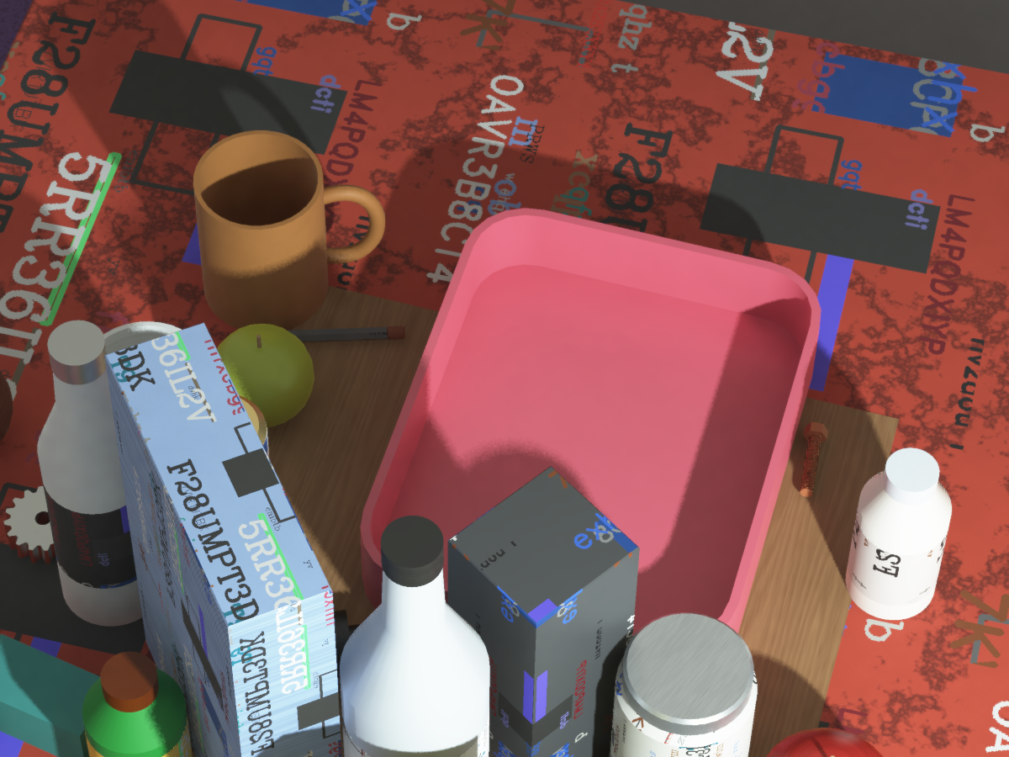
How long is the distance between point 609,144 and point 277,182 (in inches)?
9.12

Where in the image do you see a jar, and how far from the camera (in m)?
(684, 690), 1.696 m

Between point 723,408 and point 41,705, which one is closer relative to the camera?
point 41,705

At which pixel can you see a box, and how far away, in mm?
(547, 616), 1635 mm

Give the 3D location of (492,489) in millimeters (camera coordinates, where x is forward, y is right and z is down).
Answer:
(1921, -7, 66)

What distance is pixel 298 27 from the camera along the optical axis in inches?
84.45

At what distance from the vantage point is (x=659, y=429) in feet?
6.391

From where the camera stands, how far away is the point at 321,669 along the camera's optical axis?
1605 mm

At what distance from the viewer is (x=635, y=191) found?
2.064 meters

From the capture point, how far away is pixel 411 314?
2002mm

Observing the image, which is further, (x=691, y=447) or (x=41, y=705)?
(x=691, y=447)

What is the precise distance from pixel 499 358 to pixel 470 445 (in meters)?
0.068

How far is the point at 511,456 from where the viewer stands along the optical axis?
6.348 ft

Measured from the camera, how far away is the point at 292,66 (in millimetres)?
2124

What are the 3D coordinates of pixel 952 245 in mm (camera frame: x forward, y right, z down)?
(2041, 283, -84)

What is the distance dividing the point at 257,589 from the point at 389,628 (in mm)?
72

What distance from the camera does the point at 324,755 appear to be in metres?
1.672

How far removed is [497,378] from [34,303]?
0.293 metres

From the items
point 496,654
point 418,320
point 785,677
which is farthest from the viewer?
point 418,320
